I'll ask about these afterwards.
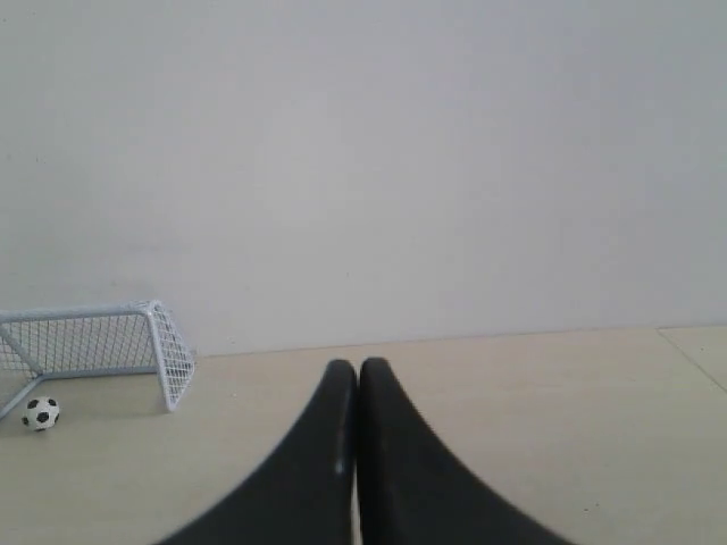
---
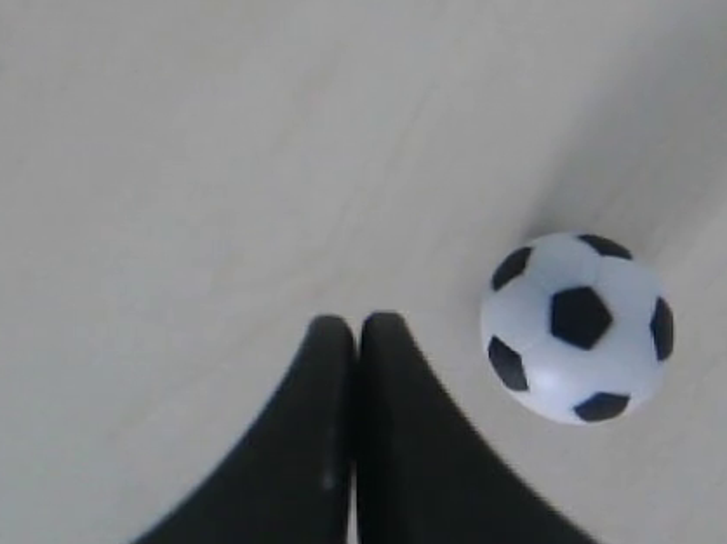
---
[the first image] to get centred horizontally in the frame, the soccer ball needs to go right.
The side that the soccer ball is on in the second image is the right.
